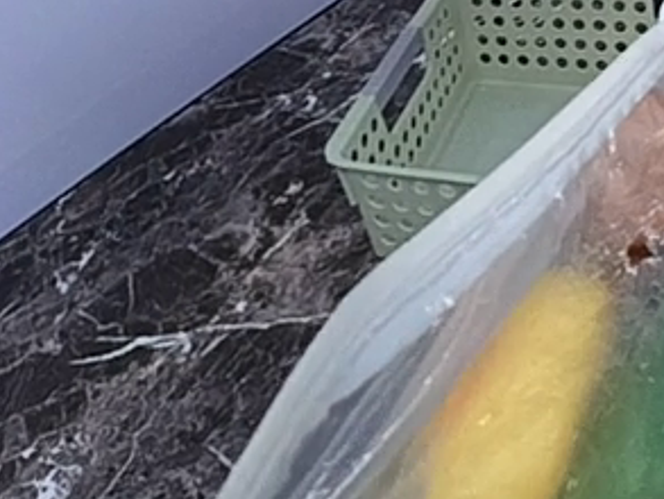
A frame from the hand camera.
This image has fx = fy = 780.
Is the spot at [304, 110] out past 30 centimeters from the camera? Yes
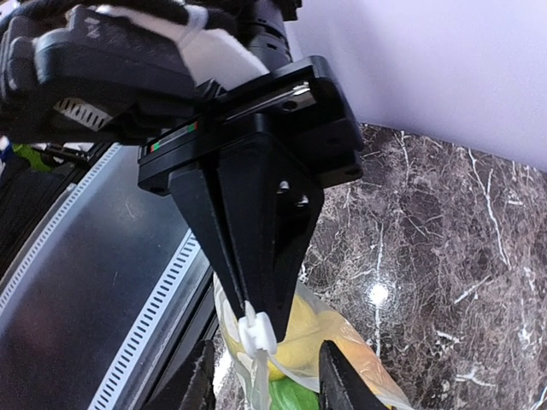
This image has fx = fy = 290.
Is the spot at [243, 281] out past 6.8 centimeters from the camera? Yes
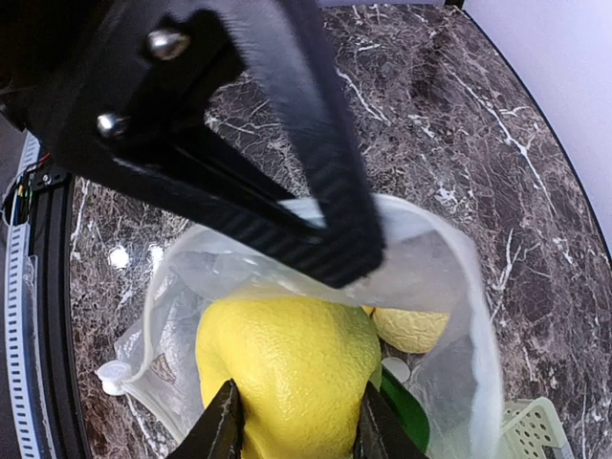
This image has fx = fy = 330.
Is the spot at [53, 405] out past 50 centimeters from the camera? No
